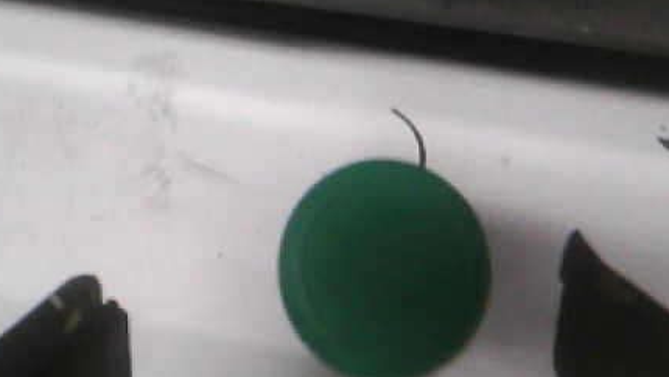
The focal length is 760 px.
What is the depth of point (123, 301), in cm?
20.6
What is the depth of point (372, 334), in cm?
13.2
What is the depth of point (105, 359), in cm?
10.7
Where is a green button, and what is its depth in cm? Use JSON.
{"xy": [383, 259], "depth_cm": 13.6}
